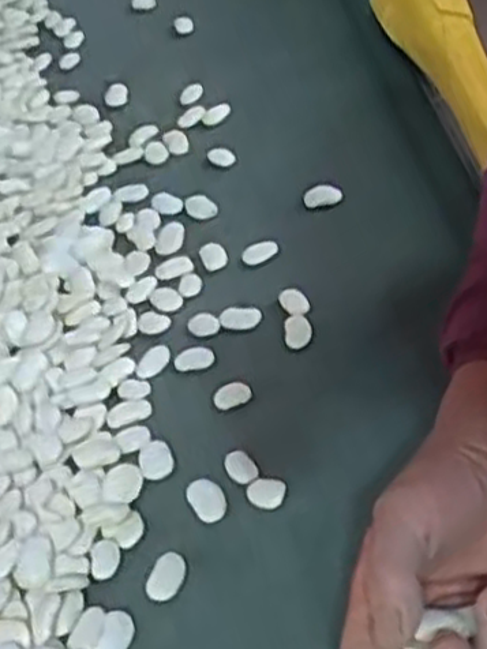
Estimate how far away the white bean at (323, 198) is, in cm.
61.8
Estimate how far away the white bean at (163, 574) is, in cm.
45.5
